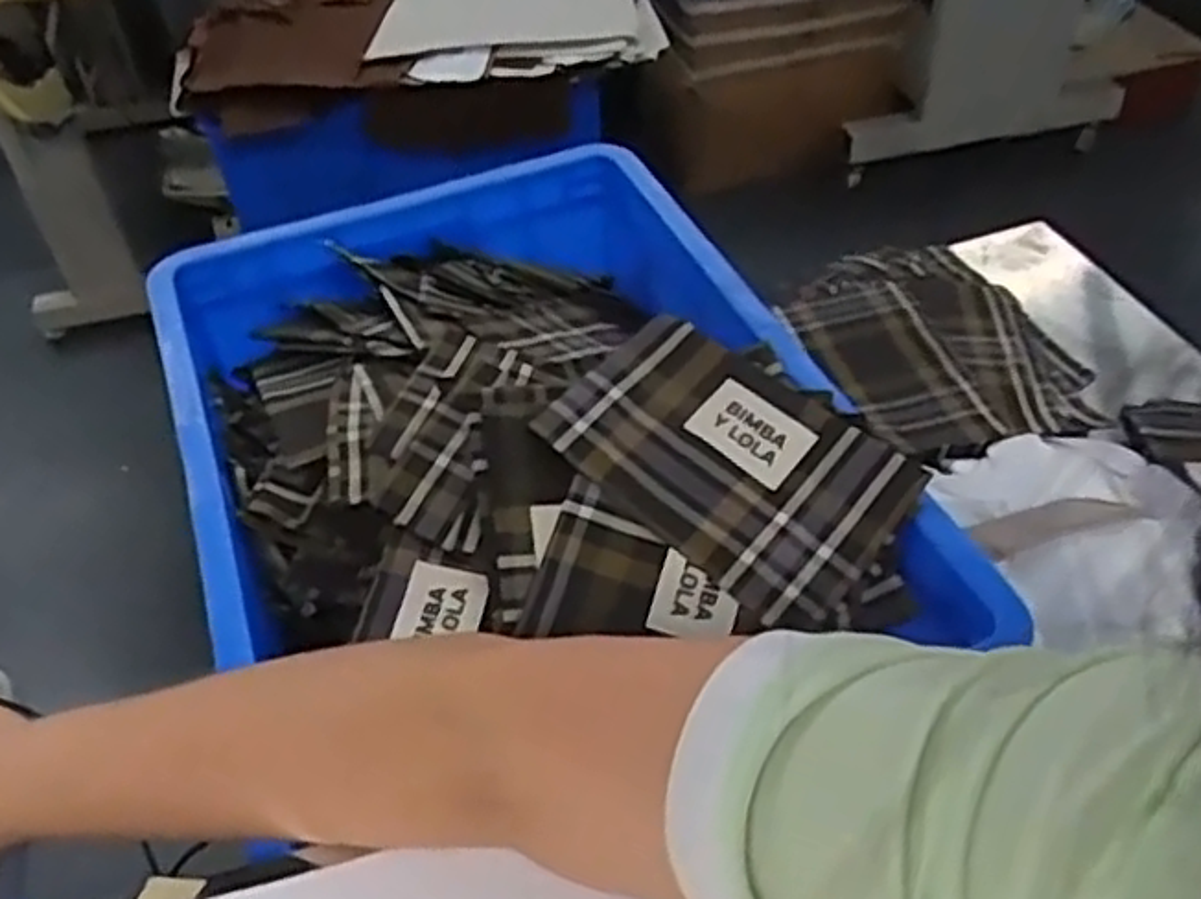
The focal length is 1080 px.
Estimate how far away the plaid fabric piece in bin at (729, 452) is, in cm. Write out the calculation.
Opposite edges: (608, 353), (893, 593)
Actual size ≈ 19.9 cm
Size in pixels = sqrt((893 - 608)^2 + (593 - 353)^2) = 373 px
Depth = focal length * actual size / size in pixels = 1080 * 19.9 / 373 = 57.6 cm
